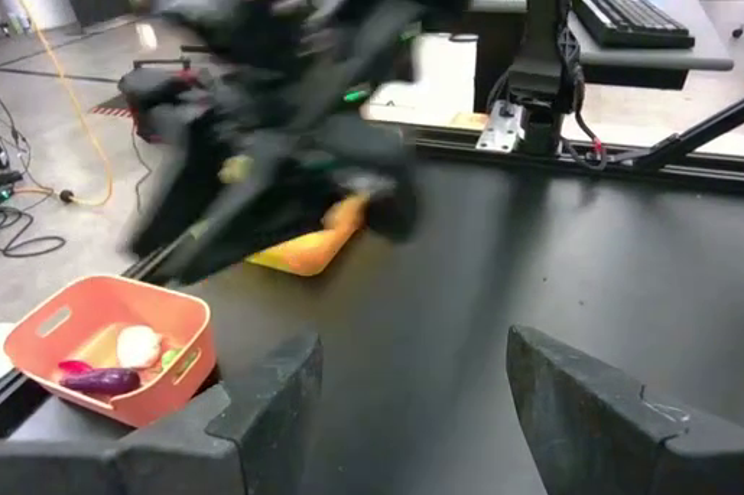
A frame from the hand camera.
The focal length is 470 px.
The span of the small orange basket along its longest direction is 6.3in.
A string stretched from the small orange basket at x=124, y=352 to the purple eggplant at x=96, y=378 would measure 1.6in.
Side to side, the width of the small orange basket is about 4.5in.
